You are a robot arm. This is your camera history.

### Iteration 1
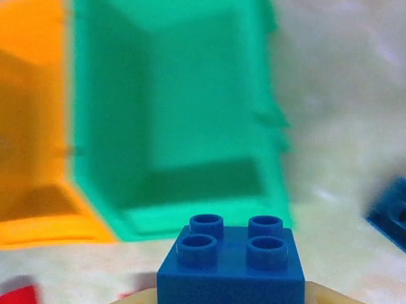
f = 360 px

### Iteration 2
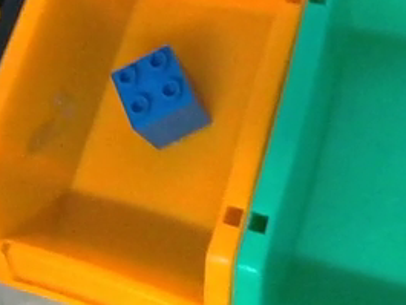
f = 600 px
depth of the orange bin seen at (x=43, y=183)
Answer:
About 11.5 inches
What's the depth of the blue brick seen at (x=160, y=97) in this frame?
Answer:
About 10.8 inches
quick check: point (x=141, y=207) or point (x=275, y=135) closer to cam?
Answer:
Point (x=275, y=135)
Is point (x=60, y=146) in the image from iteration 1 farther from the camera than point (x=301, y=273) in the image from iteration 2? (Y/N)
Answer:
Y
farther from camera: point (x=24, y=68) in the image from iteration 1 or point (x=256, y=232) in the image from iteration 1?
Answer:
Point (x=24, y=68) in the image from iteration 1
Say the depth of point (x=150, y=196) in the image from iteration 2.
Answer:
About 12.0 inches
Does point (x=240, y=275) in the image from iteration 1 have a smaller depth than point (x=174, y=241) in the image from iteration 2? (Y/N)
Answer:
Y
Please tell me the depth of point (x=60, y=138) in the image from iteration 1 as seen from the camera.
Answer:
About 12.8 inches
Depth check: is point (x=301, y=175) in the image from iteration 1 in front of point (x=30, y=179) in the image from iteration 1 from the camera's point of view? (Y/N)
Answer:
Y
